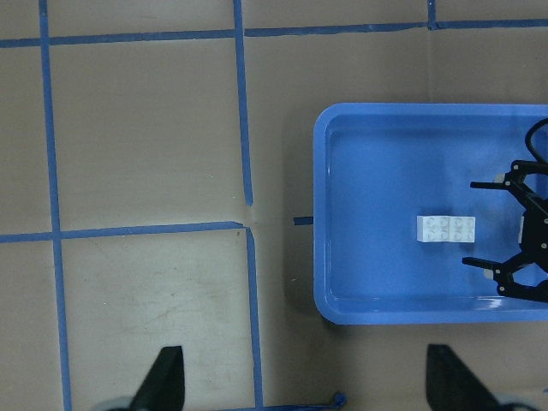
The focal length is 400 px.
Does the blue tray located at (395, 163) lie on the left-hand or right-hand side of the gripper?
right
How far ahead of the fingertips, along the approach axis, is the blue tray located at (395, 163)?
35.8 centimetres
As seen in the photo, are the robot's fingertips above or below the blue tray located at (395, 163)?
below
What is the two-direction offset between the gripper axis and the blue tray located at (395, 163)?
13.7 centimetres right; 7.4 centimetres up
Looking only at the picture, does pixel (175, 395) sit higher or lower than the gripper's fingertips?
lower
